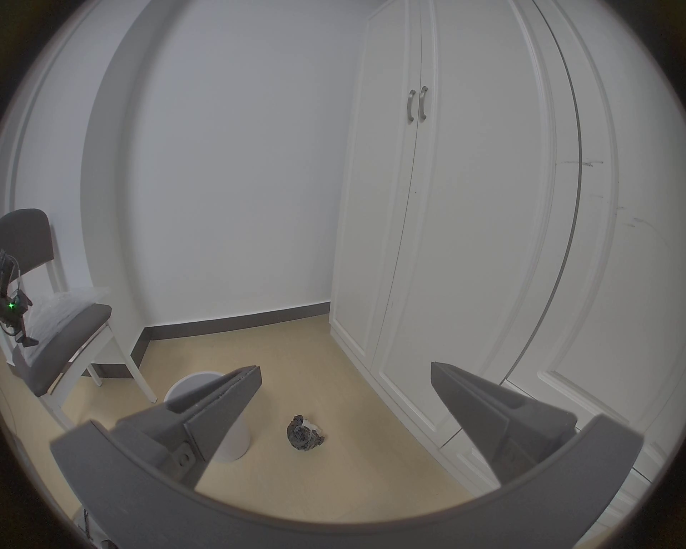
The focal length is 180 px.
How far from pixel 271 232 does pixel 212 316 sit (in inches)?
22.43

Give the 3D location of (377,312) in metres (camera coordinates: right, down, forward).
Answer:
(0.126, 0.136, 0.660)

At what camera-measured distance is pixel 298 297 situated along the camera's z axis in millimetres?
1120

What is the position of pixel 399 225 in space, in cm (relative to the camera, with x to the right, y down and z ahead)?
(17.1, -15.0, 52.9)

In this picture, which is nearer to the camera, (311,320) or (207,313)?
(207,313)

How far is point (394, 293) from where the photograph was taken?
575mm

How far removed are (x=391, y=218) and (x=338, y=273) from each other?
404mm

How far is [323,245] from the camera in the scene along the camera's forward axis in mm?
1076

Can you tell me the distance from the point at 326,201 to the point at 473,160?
784 mm

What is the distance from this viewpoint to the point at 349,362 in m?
0.88

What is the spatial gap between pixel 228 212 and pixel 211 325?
63.0cm

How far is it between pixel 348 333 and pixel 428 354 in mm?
449

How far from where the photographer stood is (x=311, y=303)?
1.18 meters

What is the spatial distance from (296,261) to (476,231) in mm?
883

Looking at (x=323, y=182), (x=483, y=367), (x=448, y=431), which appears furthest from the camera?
(x=323, y=182)

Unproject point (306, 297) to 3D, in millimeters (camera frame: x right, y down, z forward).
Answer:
(-230, 141, 1148)

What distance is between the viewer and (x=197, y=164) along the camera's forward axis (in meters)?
0.60

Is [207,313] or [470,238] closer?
[470,238]

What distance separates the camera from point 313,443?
1.394 ft

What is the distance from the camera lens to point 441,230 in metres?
0.41

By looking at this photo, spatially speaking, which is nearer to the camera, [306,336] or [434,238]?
[434,238]

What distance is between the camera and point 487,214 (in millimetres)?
309

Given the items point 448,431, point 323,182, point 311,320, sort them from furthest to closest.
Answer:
point 311,320 → point 323,182 → point 448,431
